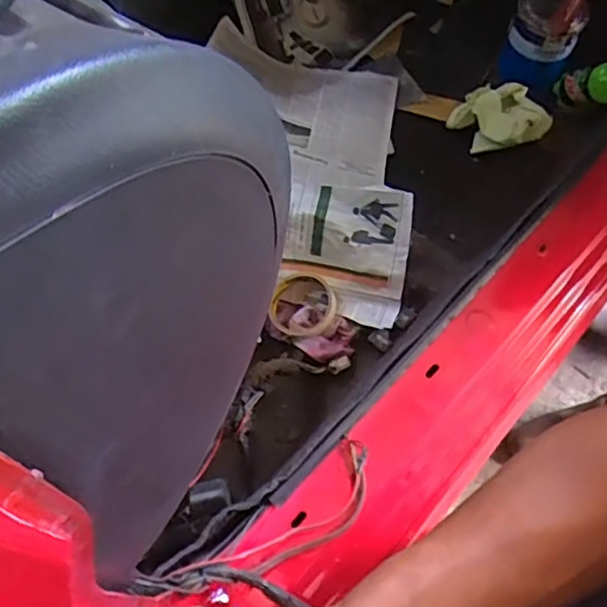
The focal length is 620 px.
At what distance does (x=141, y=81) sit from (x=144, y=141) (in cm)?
1.6

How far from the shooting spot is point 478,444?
0.72 m

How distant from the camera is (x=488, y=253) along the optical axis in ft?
2.50

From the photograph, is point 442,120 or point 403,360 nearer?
point 403,360

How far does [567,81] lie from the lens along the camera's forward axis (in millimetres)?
992

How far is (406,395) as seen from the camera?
703 millimetres

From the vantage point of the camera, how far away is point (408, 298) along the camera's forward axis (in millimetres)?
790

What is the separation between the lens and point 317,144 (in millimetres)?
979

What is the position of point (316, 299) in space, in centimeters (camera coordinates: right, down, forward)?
(1.8, -0.5, 84.7)

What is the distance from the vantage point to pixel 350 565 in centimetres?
66.1

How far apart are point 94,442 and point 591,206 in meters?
0.75

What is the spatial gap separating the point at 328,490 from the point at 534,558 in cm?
37.1

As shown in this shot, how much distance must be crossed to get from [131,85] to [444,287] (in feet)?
2.07

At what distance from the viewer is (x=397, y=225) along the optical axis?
803mm

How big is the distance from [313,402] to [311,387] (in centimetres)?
2.1

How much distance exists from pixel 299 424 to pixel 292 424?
0.01 metres

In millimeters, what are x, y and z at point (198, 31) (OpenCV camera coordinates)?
(-173, -449, 1032)

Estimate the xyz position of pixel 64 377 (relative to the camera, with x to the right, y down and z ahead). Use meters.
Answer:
(-0.081, 0.025, 0.213)

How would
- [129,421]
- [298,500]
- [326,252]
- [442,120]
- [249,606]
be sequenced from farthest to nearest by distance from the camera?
[442,120], [326,252], [298,500], [249,606], [129,421]

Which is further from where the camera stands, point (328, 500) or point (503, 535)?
point (328, 500)

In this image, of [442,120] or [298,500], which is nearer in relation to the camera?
[298,500]

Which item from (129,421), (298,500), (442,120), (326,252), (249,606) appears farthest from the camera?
(442,120)

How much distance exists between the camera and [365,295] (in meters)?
0.82
